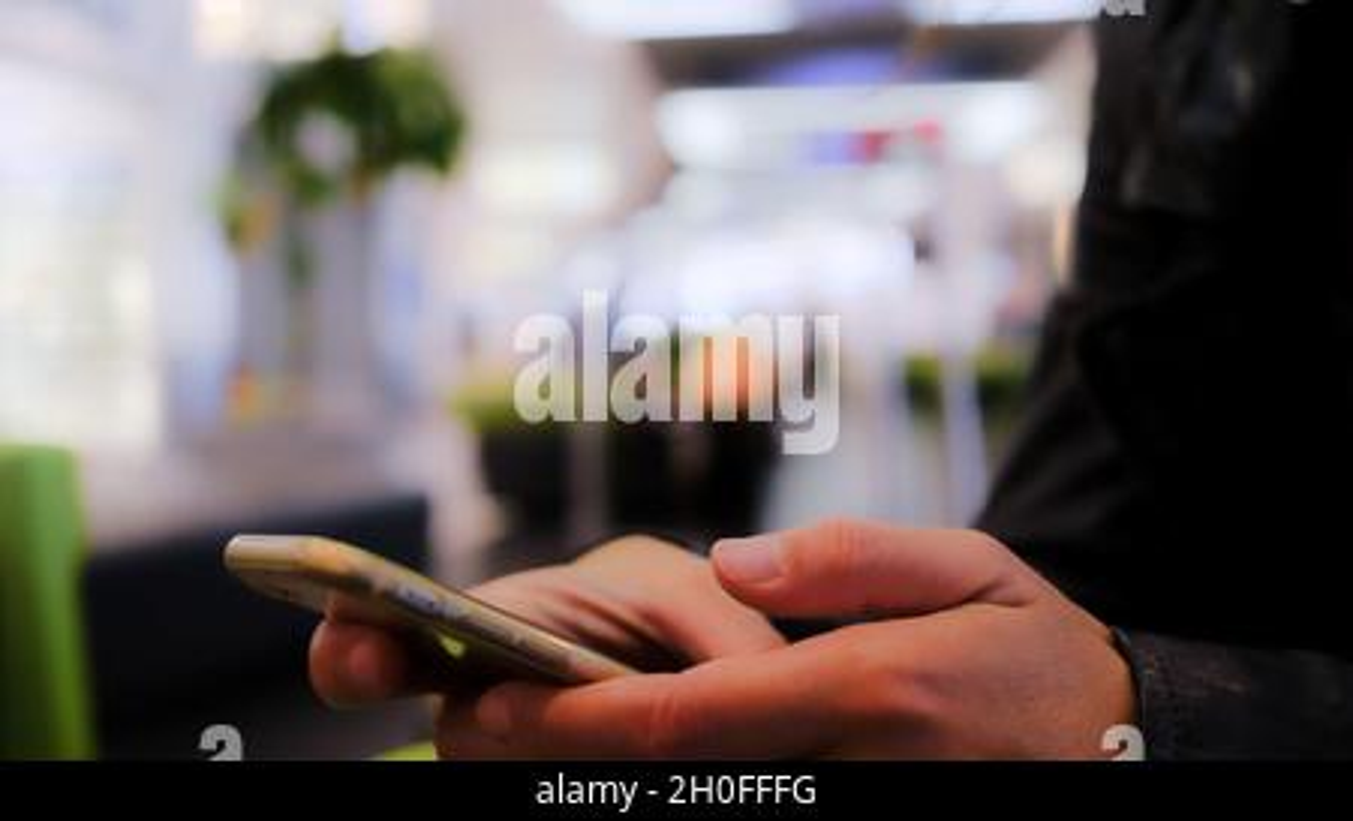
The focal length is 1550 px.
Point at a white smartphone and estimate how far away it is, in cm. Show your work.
Location: (413, 608)
Edges: (230, 545), (629, 675)
Apparent size = sqrt((629 - 230)**2 + (675 - 545)**2) = 420 px
Physical size ~ 11.0 cm
Distance from the camera = focal length * physical size / apparent size = 1550 * 11.0 / 420 = 40.6 cm
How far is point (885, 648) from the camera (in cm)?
40.6
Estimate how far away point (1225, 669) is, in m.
0.457
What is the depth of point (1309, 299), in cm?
53.3
